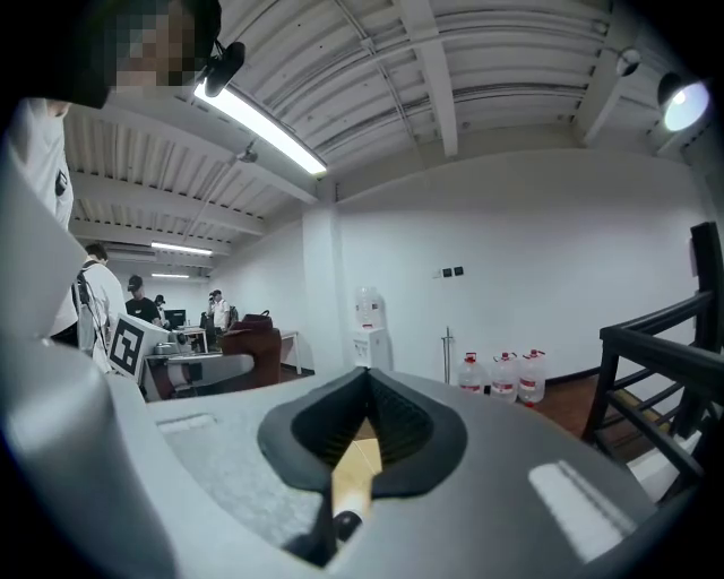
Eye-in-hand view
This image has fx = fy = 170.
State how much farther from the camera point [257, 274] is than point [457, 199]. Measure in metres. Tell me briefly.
Just about 1.49 metres.

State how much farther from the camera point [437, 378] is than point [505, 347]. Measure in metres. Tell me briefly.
Just about 0.29 metres.

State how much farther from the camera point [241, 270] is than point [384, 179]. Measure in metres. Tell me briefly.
Just about 1.46 metres.

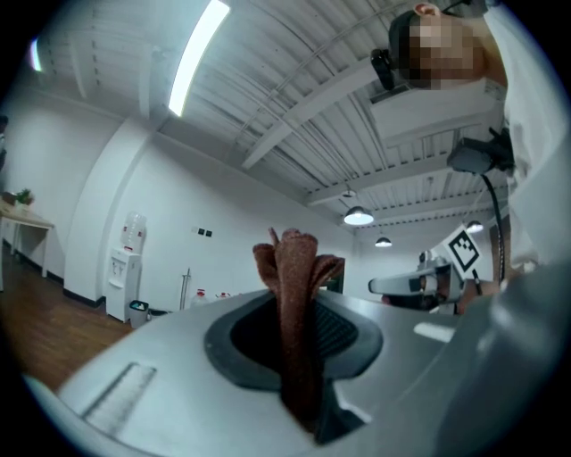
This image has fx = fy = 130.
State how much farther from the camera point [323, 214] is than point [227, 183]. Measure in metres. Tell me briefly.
Just about 1.57 metres.

